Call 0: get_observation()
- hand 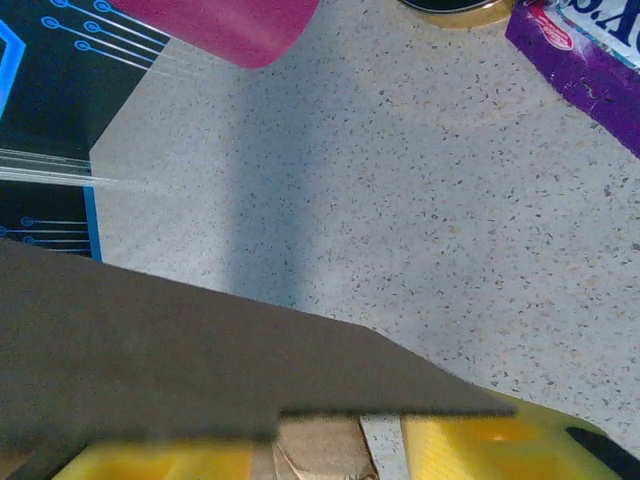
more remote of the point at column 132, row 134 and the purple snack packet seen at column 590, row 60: point at column 132, row 134
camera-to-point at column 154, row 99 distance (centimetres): 55.1
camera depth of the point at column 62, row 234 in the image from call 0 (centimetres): 72.5
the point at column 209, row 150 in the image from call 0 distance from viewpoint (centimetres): 45.6
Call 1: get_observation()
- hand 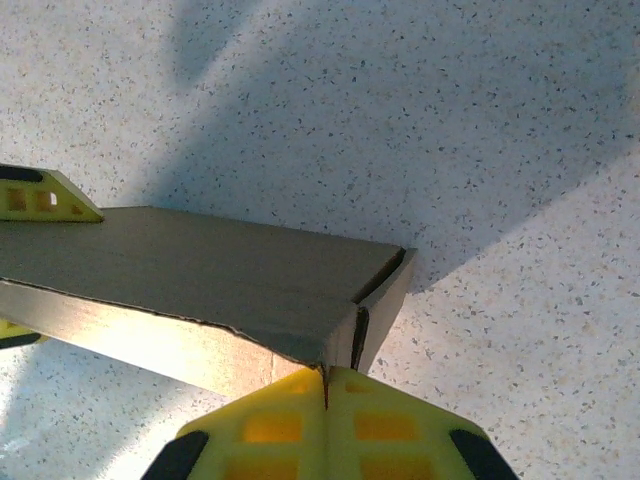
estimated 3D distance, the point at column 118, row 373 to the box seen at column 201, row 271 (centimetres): 22.6
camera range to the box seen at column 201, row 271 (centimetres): 15.1
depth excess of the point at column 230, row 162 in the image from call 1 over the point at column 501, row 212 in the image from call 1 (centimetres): 5.3
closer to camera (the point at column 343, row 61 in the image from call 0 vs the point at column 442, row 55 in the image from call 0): point at column 442, row 55 in the image from call 0
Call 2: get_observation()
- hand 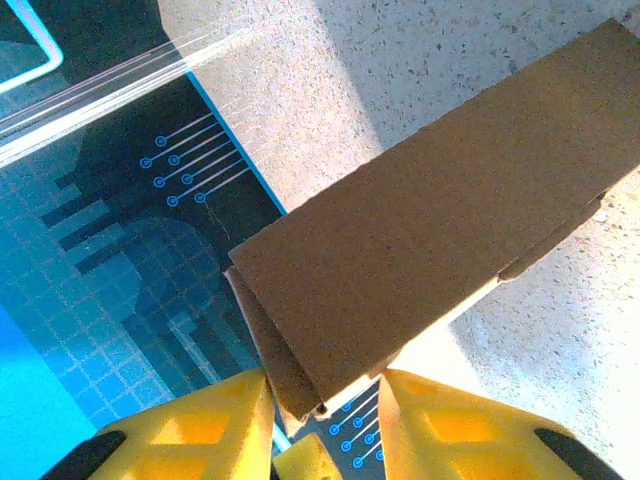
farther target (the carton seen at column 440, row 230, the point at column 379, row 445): point at column 379, row 445
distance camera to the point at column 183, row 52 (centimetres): 55.4
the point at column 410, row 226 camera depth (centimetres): 9.2
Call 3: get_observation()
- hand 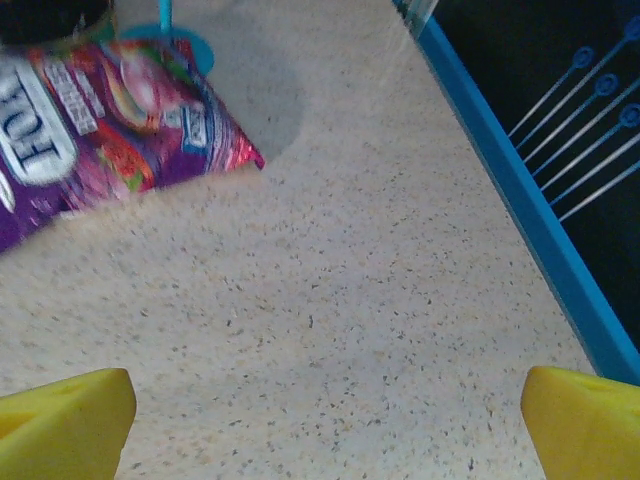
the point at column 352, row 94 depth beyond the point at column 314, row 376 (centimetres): 14.8
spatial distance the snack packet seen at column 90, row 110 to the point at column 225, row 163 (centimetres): 8.1
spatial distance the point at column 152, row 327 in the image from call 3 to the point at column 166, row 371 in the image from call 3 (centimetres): 2.5
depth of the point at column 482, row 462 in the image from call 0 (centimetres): 5.5
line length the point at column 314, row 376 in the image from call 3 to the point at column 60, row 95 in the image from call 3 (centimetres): 21.6
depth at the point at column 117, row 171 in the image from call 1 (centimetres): 32.1
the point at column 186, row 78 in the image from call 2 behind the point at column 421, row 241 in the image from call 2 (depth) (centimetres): 56.0
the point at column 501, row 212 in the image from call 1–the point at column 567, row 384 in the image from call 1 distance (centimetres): 10.8
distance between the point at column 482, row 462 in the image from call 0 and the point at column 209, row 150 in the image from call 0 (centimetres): 45.2
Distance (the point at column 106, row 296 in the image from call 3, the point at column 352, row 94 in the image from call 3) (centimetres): 27.0
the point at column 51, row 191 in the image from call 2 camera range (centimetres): 58.2
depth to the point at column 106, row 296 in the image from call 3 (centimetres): 20.5
